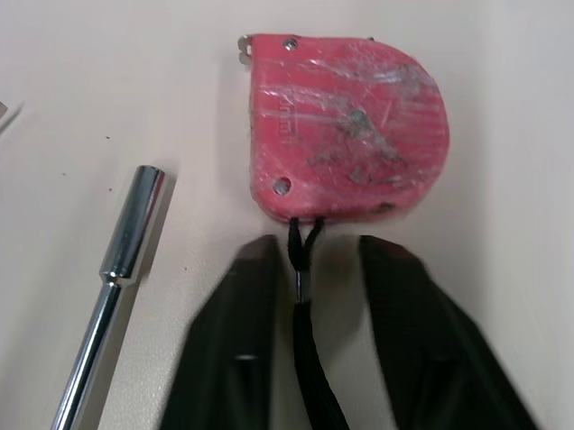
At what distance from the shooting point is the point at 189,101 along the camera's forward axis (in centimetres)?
11.1

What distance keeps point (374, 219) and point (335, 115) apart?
0.032m

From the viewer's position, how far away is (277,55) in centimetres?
10.6

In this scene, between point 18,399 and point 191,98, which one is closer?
point 18,399

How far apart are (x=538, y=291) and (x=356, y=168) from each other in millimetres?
64

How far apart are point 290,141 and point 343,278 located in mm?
41

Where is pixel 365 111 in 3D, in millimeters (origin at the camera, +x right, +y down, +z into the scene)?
(23, -30, 101)

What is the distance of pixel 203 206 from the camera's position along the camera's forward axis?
0.332 feet

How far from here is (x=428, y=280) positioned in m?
0.075

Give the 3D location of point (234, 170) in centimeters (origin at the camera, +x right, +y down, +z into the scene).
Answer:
(-1.6, -1.3, 10.4)

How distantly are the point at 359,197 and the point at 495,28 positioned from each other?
9.1 centimetres

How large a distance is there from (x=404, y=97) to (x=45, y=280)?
11.2 centimetres

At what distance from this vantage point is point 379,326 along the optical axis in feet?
0.256

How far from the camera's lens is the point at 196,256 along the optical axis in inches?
3.82

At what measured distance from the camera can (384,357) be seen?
0.076 meters

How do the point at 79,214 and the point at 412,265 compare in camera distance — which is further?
the point at 79,214

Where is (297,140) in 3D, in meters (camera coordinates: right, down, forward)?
(0.003, -0.021, 0.098)

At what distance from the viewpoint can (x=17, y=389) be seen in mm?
82

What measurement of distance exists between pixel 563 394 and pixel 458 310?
0.167ft

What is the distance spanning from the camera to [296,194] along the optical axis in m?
0.094
